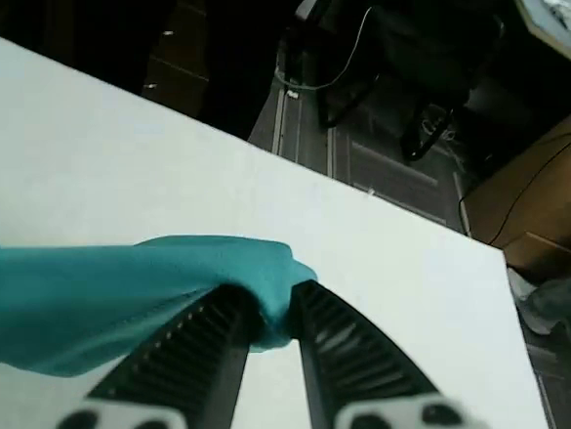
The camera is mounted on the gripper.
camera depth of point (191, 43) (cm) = 126
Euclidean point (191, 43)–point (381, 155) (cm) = 90
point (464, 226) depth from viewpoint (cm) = 183
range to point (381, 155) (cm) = 182
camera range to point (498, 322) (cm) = 53
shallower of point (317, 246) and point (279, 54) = point (317, 246)
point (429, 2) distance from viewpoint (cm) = 166
